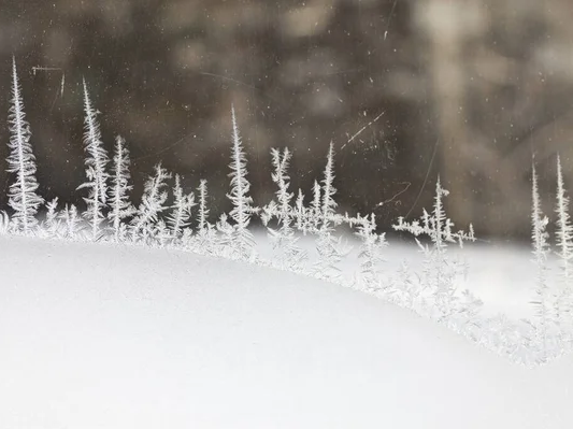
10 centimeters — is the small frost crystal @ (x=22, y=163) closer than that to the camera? Nope.
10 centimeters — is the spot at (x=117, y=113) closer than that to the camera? Nope.
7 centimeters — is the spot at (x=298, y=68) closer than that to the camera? Nope.
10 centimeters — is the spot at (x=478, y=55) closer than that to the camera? Nope.
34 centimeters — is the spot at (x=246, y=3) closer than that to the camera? Yep.
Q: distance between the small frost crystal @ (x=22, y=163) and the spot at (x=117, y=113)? 1.6 centimeters.
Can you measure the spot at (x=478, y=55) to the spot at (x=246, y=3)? 3.4 centimeters.
